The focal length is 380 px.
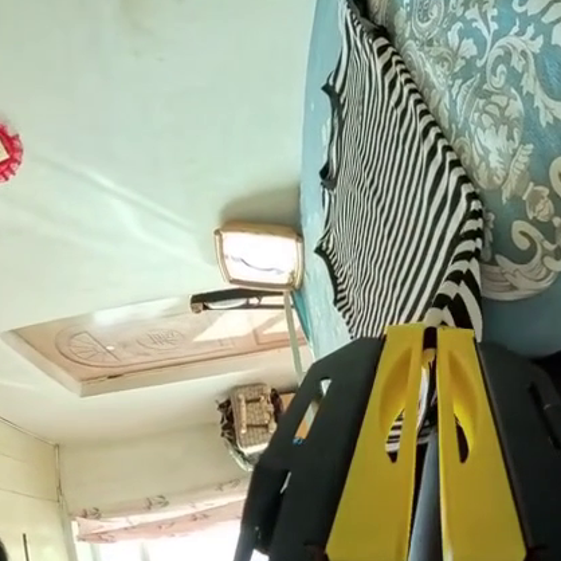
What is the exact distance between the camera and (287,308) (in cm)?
158.4

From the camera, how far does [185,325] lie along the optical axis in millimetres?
2114

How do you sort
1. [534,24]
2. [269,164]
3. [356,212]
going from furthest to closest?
[269,164] > [356,212] > [534,24]

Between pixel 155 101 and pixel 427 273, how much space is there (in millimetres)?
976

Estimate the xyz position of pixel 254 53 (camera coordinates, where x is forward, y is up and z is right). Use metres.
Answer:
(0.908, 0.575, -0.106)

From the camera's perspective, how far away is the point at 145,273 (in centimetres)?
159.3

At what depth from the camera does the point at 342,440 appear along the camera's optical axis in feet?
0.250

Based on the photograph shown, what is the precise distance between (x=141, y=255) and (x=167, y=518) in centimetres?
255.0

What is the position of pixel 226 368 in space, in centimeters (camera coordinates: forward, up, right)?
(255.7, -57.3, -38.3)

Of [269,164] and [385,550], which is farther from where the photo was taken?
[269,164]

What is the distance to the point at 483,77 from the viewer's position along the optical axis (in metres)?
0.191

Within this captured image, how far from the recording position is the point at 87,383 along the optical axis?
2.557 metres

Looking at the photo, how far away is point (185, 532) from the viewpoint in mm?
2807

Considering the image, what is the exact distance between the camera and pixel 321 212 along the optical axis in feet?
3.042

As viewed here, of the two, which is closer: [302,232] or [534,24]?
[534,24]

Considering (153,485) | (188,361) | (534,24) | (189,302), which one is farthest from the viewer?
(153,485)

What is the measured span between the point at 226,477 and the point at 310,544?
136.41 inches

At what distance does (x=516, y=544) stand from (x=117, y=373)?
2805mm

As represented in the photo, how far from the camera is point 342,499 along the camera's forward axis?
64mm

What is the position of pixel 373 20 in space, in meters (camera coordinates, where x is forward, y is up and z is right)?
(0.404, 0.322, 0.086)

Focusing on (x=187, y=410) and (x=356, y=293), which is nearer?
(x=356, y=293)

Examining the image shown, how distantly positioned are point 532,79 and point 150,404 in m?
3.064

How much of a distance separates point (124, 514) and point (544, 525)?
12.480ft
